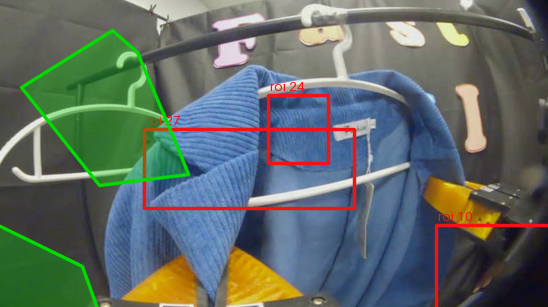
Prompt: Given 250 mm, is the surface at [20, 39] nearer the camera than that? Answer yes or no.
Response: no

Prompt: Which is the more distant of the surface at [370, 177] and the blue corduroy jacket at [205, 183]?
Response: the surface at [370, 177]

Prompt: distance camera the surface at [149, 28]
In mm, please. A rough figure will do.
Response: around 1081 mm

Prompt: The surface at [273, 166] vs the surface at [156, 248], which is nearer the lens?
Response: the surface at [156, 248]

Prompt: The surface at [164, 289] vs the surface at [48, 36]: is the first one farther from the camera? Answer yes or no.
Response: no

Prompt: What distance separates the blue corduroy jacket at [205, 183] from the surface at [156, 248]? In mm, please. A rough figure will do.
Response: around 60 mm

